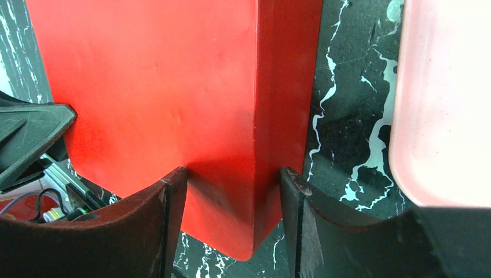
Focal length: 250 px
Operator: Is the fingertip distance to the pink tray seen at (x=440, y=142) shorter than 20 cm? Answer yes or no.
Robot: yes
